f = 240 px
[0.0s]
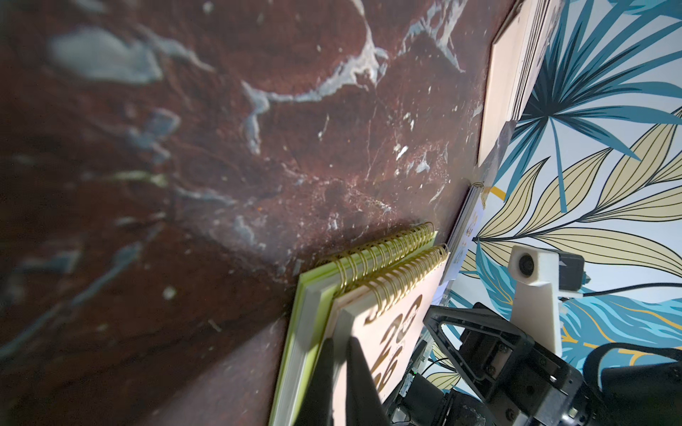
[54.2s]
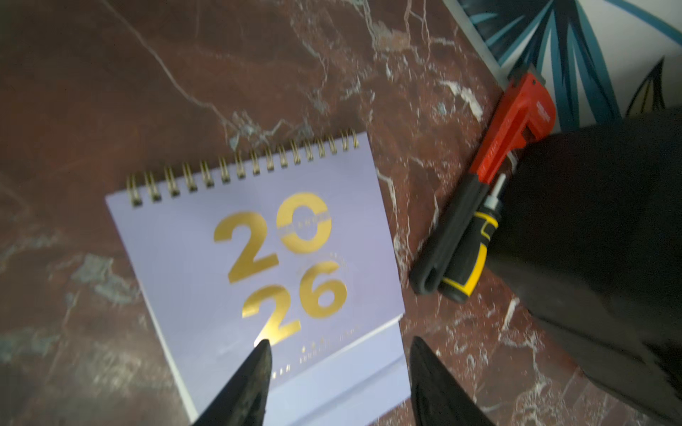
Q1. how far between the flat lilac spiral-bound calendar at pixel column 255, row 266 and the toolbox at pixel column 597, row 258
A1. 21.1 centimetres

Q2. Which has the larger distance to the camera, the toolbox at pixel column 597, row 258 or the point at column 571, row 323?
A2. The point at column 571, row 323

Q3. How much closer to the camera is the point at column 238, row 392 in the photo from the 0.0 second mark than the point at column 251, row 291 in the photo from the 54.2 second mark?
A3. 4.9 centimetres

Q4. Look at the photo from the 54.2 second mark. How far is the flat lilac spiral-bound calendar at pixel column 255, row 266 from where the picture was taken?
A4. 14.3 centimetres

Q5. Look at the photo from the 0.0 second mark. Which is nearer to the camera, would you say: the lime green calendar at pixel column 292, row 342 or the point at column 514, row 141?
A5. The lime green calendar at pixel column 292, row 342

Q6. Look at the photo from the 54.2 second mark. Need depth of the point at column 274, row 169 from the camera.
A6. 14.5 centimetres

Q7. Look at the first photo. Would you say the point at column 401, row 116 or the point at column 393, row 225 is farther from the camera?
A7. The point at column 393, row 225

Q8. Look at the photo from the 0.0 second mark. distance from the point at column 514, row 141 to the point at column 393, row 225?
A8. 56.9 centimetres

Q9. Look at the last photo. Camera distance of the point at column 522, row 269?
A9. 19.0 centimetres

